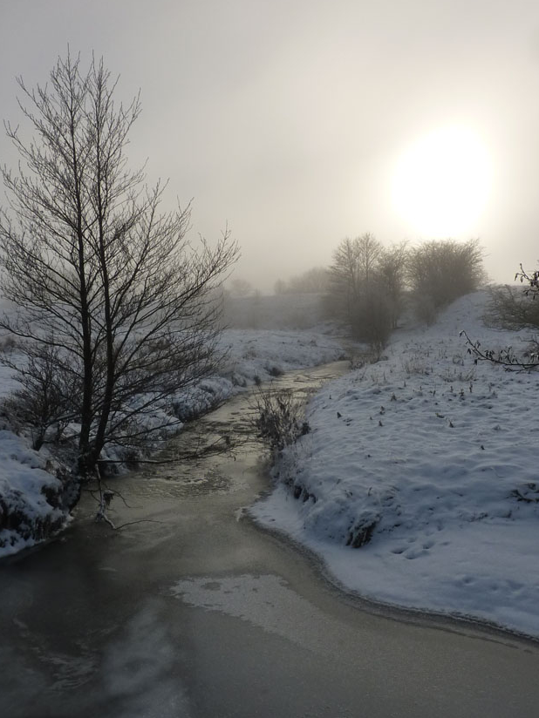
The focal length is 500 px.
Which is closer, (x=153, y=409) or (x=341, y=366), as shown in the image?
(x=153, y=409)

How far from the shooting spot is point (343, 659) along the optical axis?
5723mm

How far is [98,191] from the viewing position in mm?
10022

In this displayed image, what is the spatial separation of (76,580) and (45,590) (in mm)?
450

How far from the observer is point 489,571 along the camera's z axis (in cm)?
688

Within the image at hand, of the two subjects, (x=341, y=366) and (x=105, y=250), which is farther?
(x=341, y=366)

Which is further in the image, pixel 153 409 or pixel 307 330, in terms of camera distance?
pixel 307 330

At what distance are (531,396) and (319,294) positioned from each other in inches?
2325

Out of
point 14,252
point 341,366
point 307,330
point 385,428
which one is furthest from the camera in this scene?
point 307,330

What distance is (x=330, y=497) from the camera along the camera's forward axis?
30.5 ft

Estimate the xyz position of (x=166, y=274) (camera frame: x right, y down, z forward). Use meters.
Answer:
(-2.17, -1.77, 10.57)

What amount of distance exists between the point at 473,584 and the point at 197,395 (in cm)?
1206

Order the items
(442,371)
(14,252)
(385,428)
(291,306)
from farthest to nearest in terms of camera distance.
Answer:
1. (291,306)
2. (442,371)
3. (385,428)
4. (14,252)

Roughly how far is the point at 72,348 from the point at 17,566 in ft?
14.6

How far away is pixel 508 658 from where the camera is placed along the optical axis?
5594 millimetres

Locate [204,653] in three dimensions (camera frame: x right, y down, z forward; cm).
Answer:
(-76, 344, 585)

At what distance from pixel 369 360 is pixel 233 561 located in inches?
811

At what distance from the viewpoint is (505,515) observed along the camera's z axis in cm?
789

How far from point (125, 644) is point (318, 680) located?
7.79 feet

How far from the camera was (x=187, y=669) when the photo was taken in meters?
5.55

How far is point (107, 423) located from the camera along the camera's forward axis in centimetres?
1230

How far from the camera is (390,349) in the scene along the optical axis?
30769mm

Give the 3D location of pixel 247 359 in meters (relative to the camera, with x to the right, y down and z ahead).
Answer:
(-1.30, 0.03, 29.23)
